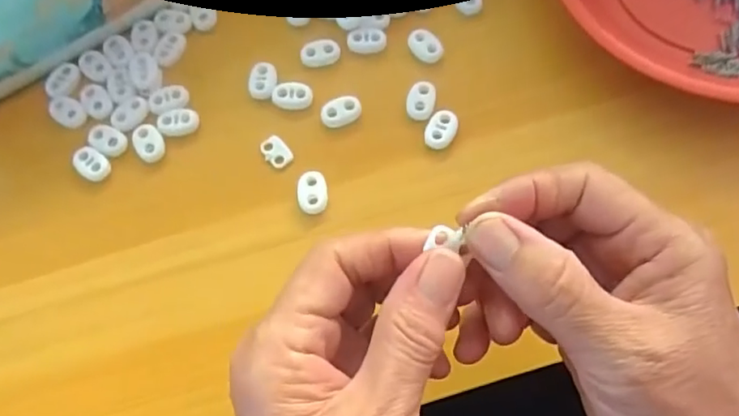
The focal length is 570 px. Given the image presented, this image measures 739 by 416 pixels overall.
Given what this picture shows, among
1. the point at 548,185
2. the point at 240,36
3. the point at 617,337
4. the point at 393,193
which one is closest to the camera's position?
the point at 617,337

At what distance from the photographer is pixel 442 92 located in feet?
1.043

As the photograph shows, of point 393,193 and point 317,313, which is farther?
point 393,193

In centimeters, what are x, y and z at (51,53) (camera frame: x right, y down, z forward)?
(-17.8, -8.6, 31.9)

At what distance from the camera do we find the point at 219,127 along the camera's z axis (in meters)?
0.314

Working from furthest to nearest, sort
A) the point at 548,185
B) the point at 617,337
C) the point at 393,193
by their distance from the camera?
the point at 393,193 > the point at 548,185 > the point at 617,337

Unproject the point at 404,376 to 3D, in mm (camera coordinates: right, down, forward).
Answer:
(11, 52, 176)

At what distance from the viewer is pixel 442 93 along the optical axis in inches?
12.52

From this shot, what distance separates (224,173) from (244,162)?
0.040ft

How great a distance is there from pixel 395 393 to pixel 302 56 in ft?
0.694

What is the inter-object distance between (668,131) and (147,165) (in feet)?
0.927

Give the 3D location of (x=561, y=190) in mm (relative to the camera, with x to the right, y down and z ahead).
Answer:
(66, -6, 198)

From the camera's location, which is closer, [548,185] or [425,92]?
[548,185]

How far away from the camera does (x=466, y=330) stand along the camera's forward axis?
21.9cm

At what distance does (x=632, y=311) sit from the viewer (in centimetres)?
18.1

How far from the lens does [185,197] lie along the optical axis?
0.995ft

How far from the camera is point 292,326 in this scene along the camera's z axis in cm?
18.3

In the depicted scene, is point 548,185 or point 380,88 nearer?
point 548,185

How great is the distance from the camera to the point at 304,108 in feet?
1.039

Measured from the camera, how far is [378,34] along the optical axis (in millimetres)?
326

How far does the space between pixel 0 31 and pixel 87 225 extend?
10.8cm

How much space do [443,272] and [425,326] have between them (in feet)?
0.062

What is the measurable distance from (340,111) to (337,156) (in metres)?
0.025
